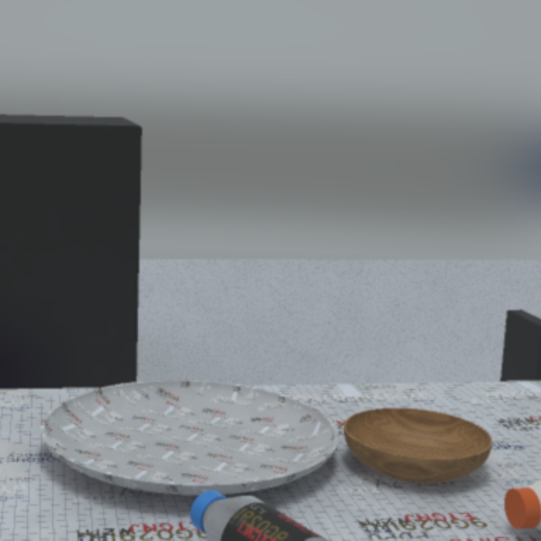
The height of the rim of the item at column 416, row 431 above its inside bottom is 27 mm.
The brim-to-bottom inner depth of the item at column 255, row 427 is 21 mm.
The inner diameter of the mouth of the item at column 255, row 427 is 260 mm.
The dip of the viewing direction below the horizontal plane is 11 deg.
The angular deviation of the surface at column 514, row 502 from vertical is 1 deg.
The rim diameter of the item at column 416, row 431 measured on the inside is 125 mm.
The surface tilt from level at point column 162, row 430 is 0 deg.
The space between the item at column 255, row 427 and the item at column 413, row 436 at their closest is 5 mm.
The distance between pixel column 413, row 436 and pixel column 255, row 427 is 149 mm.
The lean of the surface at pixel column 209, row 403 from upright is 67 deg.
